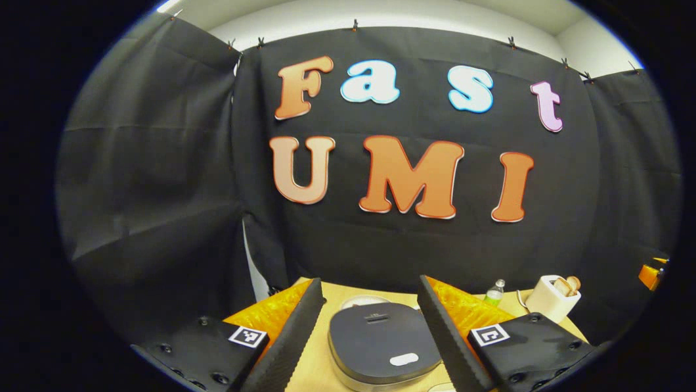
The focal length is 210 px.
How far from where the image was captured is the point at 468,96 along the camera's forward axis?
618mm

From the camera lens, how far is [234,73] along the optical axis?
834 millimetres

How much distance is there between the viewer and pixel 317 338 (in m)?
0.49

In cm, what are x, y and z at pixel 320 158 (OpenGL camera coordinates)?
(-11.1, 16.5, -80.8)

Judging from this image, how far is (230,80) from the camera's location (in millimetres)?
823

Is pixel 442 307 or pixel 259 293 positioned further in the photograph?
pixel 259 293

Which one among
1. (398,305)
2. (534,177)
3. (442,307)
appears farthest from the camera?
(534,177)

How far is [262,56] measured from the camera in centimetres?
81.6

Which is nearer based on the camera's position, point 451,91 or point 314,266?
point 451,91

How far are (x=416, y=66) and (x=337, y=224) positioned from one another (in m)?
0.80

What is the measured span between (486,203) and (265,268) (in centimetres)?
114.1

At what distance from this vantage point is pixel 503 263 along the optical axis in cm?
66.7

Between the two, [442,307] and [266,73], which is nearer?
[442,307]

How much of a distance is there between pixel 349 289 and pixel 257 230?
578 mm

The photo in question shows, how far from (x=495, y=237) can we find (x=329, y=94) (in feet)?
3.08

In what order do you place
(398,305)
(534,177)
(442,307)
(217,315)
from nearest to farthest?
1. (442,307)
2. (398,305)
3. (534,177)
4. (217,315)

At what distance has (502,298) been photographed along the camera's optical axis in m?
0.60

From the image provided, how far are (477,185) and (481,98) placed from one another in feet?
1.28

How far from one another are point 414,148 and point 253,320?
733 mm

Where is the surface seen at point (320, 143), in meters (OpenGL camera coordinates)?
(-0.112, 0.232, -0.797)

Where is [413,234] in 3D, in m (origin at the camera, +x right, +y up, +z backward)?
(0.246, -0.167, -0.758)

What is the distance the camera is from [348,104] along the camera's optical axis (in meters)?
0.75

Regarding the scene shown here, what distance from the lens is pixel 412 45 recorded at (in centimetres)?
64.0
